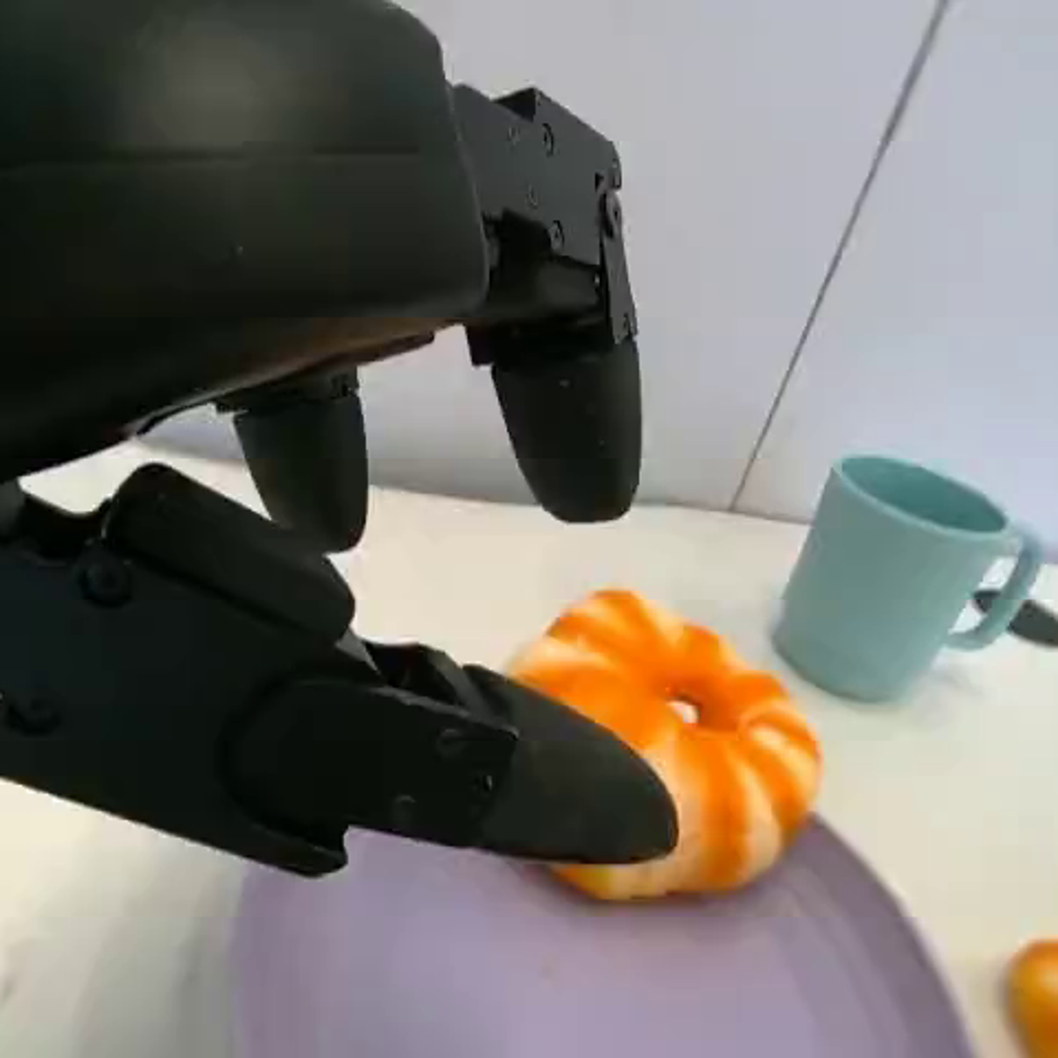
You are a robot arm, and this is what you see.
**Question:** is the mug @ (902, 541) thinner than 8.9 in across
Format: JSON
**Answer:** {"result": true}

